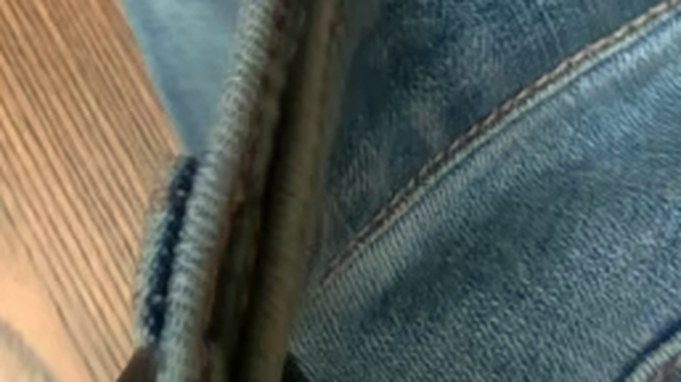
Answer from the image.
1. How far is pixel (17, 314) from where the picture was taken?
About 228 mm
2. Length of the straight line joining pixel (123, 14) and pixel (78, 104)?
About 28 mm
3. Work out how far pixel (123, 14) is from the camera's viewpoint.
About 226 mm
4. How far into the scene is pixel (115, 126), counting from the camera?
About 227 mm
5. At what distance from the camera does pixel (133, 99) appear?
About 227 mm
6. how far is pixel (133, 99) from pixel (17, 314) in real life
About 66 mm
